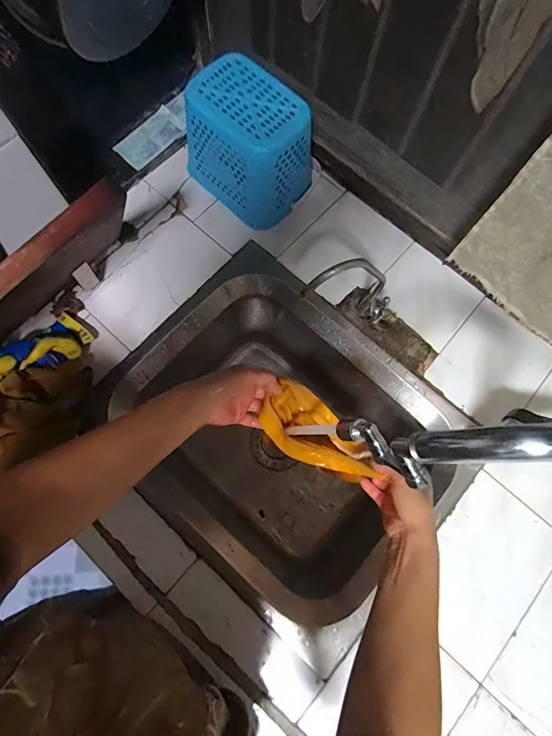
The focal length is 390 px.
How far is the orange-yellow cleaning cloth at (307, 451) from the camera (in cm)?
52.7
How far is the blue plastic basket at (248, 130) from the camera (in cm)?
61.0
